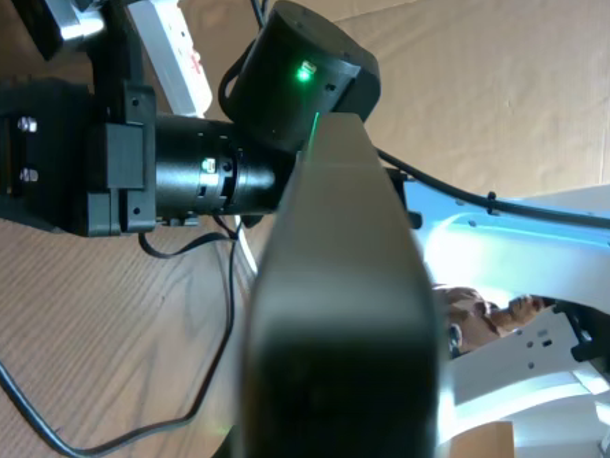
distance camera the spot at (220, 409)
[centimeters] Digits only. 42.9
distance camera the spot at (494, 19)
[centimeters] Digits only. 72.4
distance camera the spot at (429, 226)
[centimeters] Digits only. 25.5
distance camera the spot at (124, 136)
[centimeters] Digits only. 18.3
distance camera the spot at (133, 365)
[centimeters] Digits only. 31.7
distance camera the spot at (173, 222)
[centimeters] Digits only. 23.9
